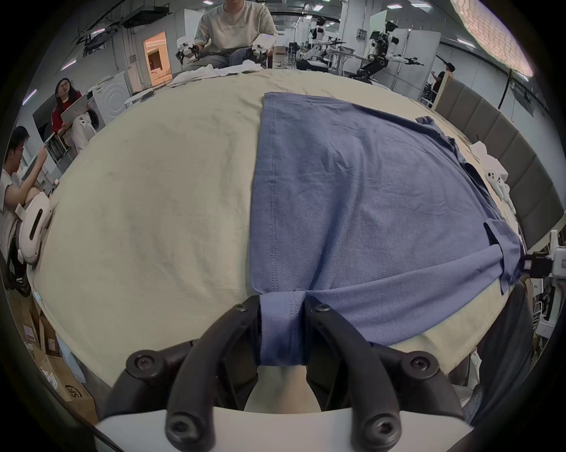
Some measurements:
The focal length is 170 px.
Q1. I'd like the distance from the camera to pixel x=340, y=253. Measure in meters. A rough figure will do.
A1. Roughly 0.16 m from the viewpoint.

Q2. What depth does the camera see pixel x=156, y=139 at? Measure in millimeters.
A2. Close to 212 mm.

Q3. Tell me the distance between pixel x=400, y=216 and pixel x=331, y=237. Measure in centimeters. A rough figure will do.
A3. Around 11 cm.

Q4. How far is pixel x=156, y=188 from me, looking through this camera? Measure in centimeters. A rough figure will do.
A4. 15 cm from the camera.

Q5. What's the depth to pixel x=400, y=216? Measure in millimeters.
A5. Estimated at 186 mm.

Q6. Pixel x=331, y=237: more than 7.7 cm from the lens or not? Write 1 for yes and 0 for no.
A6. 1

